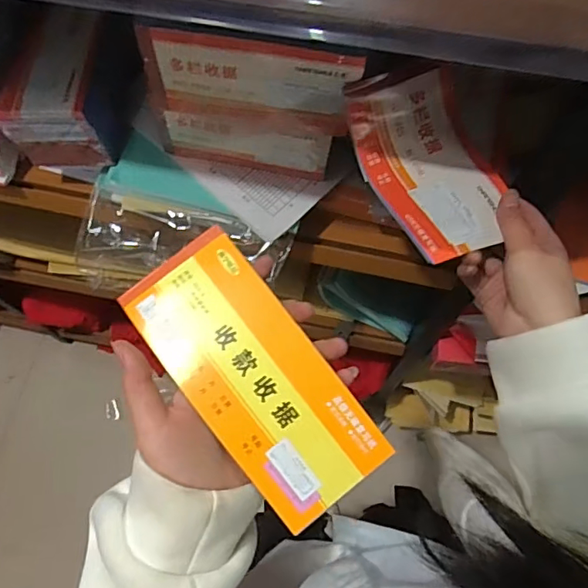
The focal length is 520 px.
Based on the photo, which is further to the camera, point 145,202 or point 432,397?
point 432,397

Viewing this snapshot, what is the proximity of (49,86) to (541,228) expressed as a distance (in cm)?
46.4

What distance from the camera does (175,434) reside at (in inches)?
11.19

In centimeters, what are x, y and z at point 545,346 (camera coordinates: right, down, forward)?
(16.5, 3.5, 33.8)

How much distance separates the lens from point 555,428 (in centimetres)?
33.4

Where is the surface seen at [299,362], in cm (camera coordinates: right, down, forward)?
(0.3, 4.0, 30.2)

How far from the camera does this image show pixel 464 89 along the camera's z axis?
1.570ft

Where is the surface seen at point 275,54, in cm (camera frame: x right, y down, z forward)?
(-1.4, -18.5, 39.9)

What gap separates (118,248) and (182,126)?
0.507 feet

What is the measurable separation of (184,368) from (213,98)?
0.847 ft

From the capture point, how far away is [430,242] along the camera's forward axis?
1.251 ft

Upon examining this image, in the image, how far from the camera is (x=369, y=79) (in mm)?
407

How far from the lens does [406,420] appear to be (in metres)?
1.326

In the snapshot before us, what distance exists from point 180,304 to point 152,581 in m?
0.150

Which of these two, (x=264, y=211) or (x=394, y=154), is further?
(x=264, y=211)

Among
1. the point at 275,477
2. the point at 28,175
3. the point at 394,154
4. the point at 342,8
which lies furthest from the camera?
the point at 28,175

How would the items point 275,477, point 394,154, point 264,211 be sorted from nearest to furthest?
point 275,477 < point 394,154 < point 264,211

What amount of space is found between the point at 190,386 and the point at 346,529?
0.932 ft

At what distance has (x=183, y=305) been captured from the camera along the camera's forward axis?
1.007 ft

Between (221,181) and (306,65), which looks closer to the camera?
(306,65)

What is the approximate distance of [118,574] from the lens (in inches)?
10.83

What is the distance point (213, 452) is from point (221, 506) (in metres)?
0.031

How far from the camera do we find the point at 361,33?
0.371 metres
